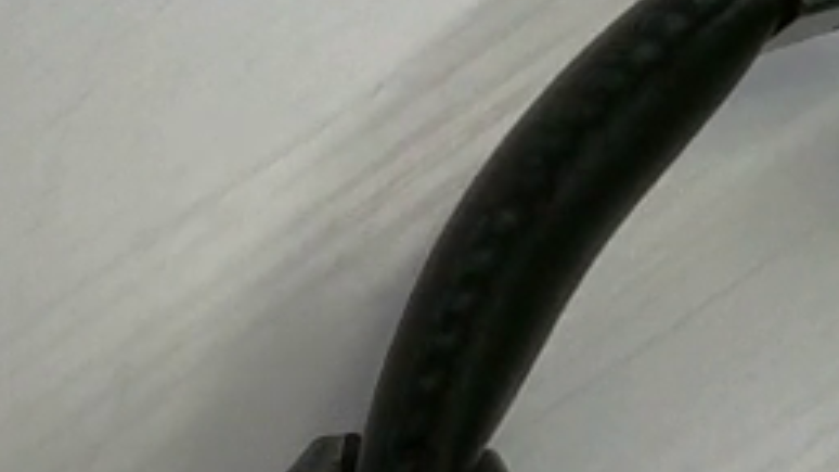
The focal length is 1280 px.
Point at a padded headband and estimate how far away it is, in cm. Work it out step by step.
Pixel: (544, 190)
Endpoints: (488, 164), (603, 244)
Apparent span = √((603 − 488)² + (244 − 164)²) = 140 px
Physical span ≈ 1.3 cm
Distance = focal length × physical span ÷ apparent span = 1280 × 1.3 ÷ 140 = 11.9 cm
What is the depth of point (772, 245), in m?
0.156
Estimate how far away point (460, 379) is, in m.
0.116
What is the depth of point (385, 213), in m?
0.152
